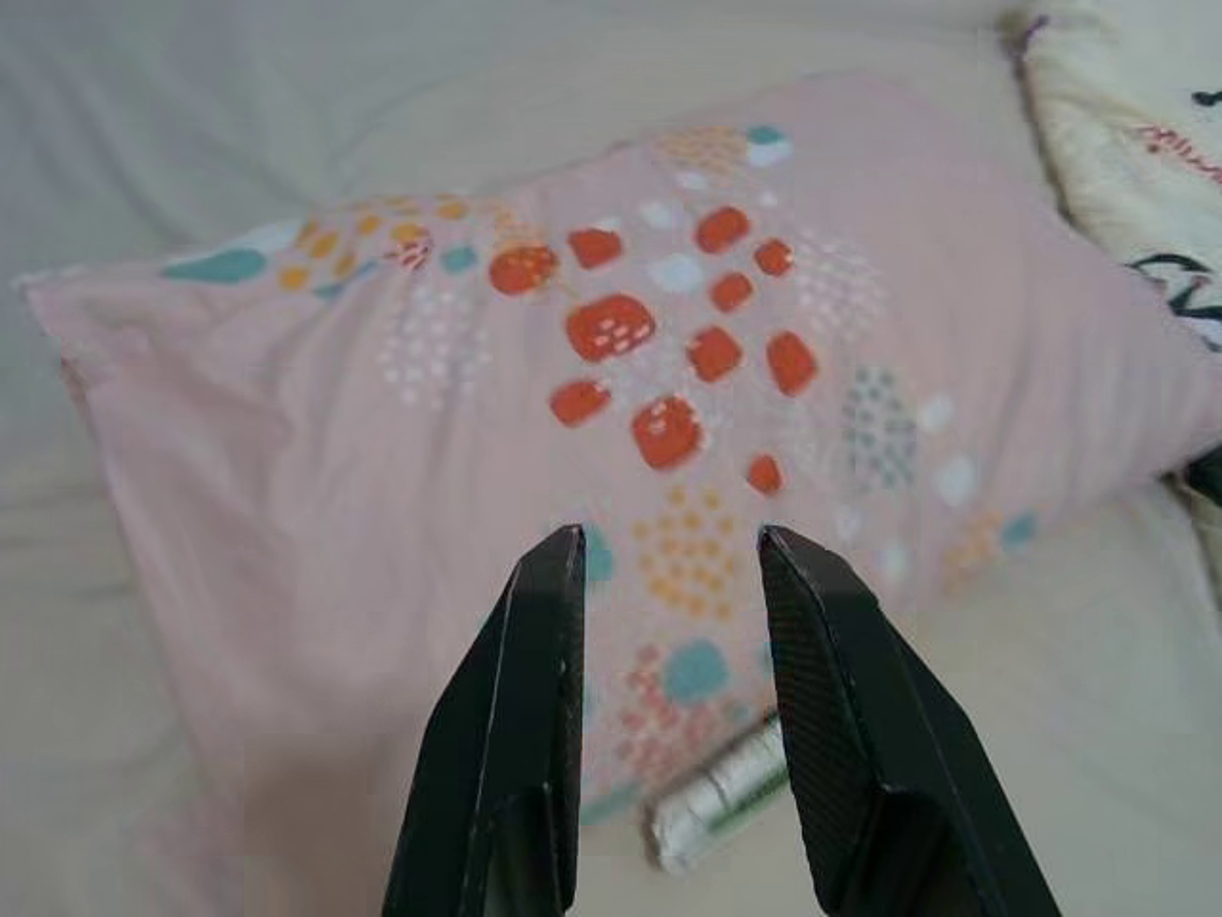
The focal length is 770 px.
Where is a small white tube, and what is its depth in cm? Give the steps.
Position in the image: (720, 788)
Opposite edges: (702, 770), (739, 821)
Apparent span = √((739 - 702)² + (821 - 770)²) = 63 px
Physical span ≈ 3.1 cm
Distance from the camera = focal length · physical span / apparent span = 770 · 3.1 / 63 = 37.9 cm
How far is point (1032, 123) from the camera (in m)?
0.73
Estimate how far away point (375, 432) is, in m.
0.33
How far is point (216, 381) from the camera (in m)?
0.34
